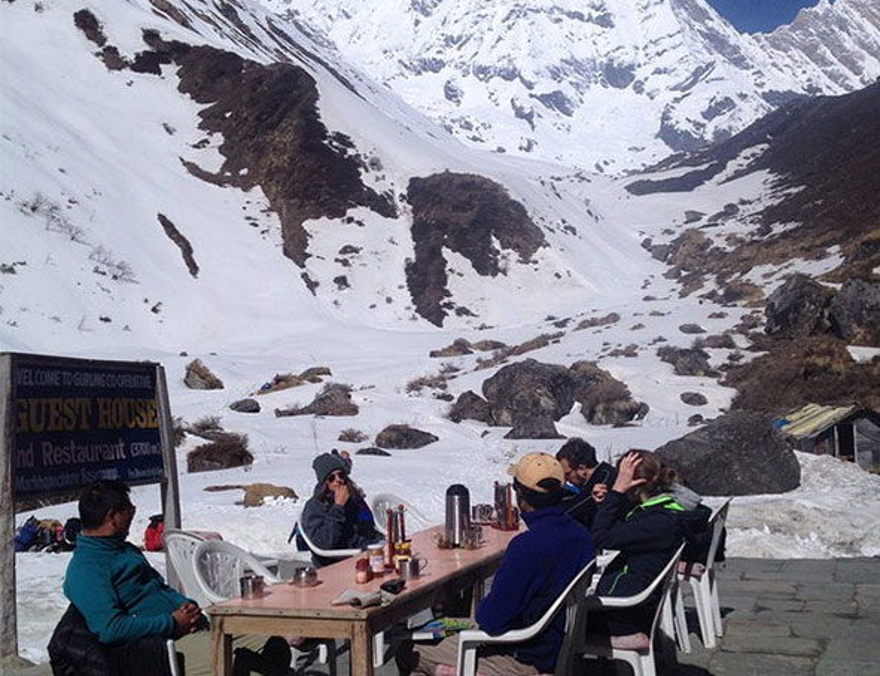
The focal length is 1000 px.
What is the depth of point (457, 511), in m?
5.059
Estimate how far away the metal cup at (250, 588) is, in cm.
382.1
